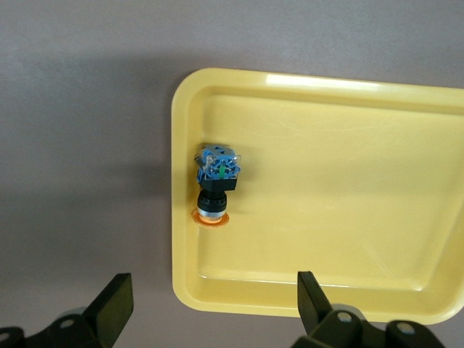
Compute the displacement from the fingertips to the yellow tray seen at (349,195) in the end-effector frame.
[1] left: 13.6 centimeters, up: 2.2 centimeters, forward: 13.8 centimeters [2] left: 13.6 centimeters, down: 2.2 centimeters, forward: 13.8 centimeters [3] right: 13.6 centimeters, up: 2.2 centimeters, forward: 13.8 centimeters [4] right: 13.6 centimeters, down: 2.2 centimeters, forward: 13.8 centimeters
Answer:
3
